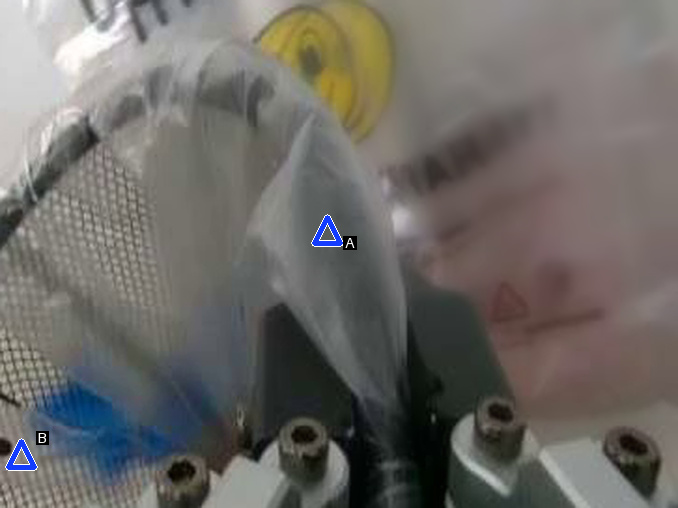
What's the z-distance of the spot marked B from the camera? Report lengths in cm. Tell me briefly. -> 20.6 centimeters, roughly.
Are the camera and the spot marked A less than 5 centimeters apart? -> No.
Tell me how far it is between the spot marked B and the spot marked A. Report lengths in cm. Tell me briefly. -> About 15.2 centimeters, straight-line.
